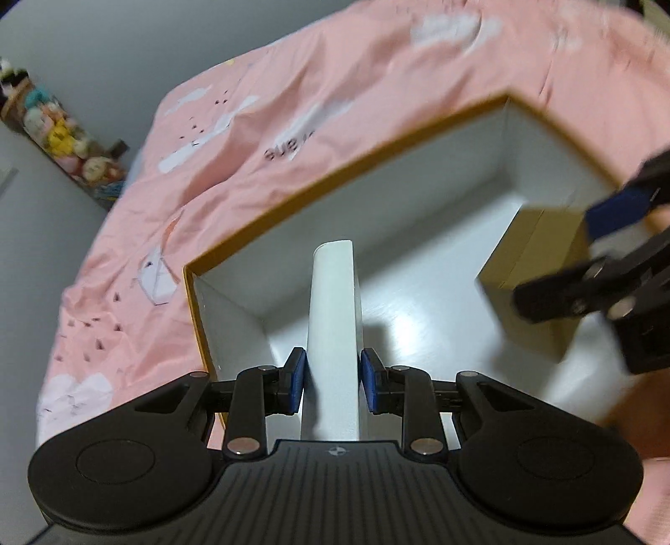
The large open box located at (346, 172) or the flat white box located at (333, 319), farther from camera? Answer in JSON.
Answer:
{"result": "large open box"}
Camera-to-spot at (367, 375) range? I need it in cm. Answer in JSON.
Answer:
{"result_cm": 12.0}
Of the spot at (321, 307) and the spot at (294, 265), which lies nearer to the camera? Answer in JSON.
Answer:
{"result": "spot at (321, 307)"}
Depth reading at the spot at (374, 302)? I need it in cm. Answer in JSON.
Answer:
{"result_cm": 27.6}
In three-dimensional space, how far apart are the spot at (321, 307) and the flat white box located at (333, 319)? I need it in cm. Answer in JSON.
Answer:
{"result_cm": 1.1}
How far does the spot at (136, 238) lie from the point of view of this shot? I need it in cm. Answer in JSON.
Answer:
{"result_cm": 37.7}
